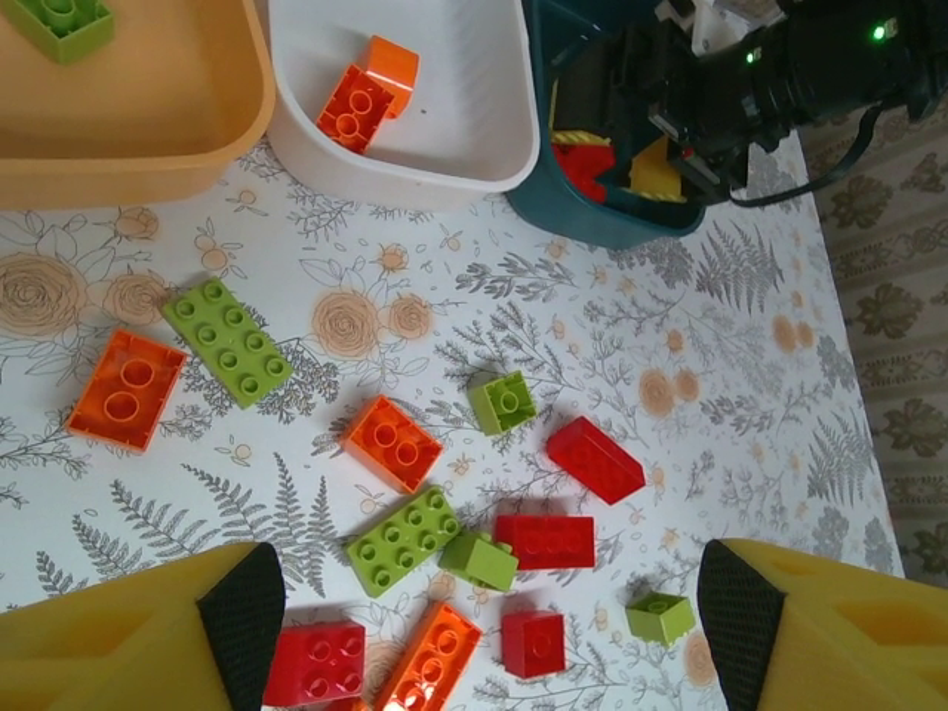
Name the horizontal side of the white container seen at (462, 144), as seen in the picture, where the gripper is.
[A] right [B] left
[A]
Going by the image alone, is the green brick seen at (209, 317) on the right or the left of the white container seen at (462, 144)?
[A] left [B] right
[A]
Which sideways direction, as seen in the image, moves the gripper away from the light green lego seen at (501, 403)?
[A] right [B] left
[B]
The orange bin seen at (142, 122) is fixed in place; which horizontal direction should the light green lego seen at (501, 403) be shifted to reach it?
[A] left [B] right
[A]
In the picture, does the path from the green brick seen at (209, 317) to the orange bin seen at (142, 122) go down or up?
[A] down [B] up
[B]
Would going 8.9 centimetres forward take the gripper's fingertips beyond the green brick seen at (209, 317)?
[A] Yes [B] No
[B]
